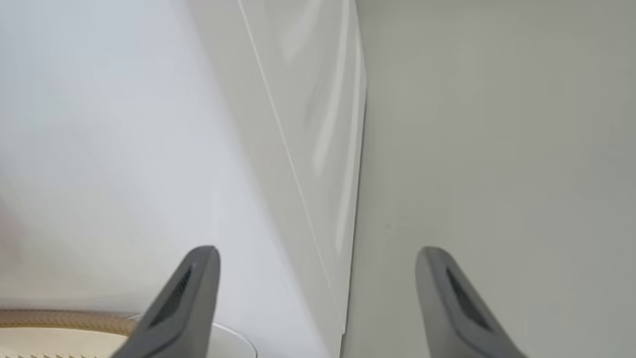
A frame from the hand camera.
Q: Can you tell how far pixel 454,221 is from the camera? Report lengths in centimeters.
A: 50.3
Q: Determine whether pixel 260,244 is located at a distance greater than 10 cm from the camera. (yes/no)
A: yes
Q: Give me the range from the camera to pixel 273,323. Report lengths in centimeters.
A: 32.4
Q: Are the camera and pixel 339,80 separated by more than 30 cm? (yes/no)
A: yes
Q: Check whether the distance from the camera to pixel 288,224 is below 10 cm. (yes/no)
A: no
